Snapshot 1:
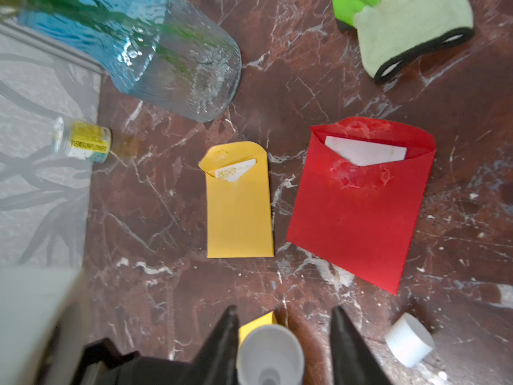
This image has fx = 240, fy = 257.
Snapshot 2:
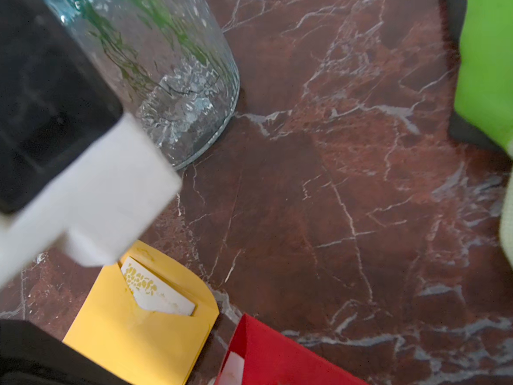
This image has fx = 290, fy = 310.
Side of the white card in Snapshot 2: left.
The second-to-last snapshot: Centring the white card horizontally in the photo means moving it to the left.
